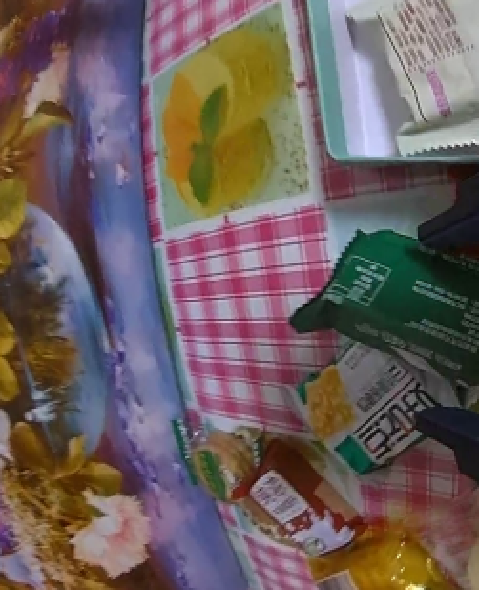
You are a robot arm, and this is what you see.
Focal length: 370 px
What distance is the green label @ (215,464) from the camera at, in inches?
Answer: 9.2 inches
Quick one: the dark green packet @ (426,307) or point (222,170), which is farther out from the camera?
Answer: point (222,170)
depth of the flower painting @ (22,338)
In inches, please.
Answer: 8.4 inches
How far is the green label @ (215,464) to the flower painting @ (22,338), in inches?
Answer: 6.1 inches
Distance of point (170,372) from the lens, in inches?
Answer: 10.6 inches
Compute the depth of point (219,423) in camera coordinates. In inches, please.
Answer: 10.0 inches
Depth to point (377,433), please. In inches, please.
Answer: 5.5 inches
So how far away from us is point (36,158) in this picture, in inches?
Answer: 8.3 inches
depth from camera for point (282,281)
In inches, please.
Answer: 7.5 inches
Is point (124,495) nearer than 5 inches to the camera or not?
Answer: no
